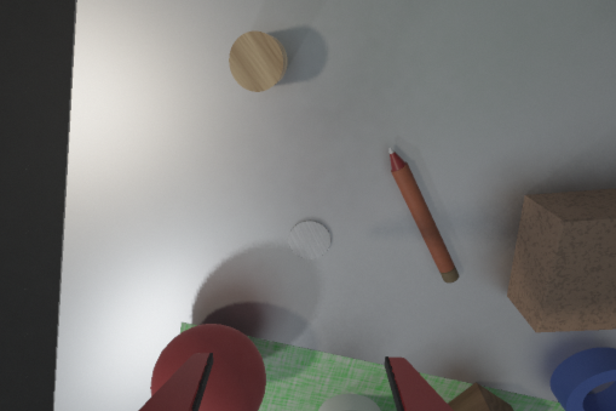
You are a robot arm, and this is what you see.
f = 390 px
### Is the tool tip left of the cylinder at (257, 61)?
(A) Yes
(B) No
(B)

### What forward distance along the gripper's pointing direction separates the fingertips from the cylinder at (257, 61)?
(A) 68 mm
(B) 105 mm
(A)

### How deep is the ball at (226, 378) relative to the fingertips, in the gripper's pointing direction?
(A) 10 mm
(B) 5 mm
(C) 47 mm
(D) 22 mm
(C)

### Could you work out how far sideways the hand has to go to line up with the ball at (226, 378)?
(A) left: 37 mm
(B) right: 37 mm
(A)

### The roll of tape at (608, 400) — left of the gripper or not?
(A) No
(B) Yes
(A)

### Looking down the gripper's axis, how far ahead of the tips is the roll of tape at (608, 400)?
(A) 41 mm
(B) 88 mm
(B)

